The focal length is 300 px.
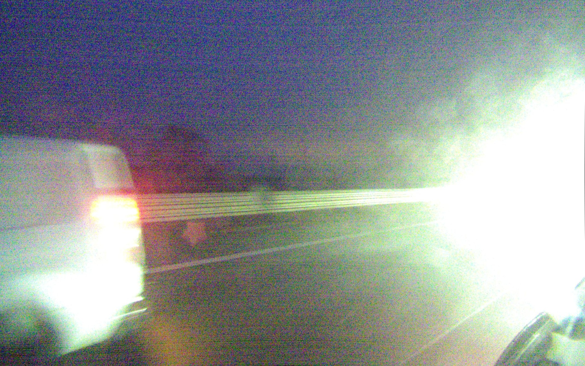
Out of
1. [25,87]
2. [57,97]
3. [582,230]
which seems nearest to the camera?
[25,87]

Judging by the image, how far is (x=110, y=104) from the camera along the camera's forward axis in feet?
7.61

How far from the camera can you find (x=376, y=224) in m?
10.4

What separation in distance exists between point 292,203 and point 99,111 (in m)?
9.18

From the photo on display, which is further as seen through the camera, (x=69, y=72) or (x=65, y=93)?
(x=65, y=93)

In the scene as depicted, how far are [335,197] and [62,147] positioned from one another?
36.6ft

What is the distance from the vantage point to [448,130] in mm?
2439

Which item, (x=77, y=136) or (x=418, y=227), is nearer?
(x=77, y=136)

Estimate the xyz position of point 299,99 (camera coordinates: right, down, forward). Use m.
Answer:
(0.08, -0.58, 2.26)

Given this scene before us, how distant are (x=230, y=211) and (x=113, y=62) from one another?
25.0ft

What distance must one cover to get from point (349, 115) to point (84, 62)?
2.09m

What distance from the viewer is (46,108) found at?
83.0 inches

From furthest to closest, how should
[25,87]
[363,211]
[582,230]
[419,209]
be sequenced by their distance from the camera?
[419,209]
[363,211]
[582,230]
[25,87]

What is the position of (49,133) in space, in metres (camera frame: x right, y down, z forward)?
(-1.68, -0.31, 2.13)

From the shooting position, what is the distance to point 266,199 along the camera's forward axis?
34.2 feet

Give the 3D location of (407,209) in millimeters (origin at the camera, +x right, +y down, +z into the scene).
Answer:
(6095, 1483, 15458)

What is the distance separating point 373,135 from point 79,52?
94.9 inches

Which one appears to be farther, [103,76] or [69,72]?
[103,76]

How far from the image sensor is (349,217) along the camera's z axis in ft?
39.8

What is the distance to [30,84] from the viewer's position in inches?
80.7

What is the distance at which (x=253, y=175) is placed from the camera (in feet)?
161

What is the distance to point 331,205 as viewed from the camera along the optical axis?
12.6 meters

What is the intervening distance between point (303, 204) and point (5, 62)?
33.2ft
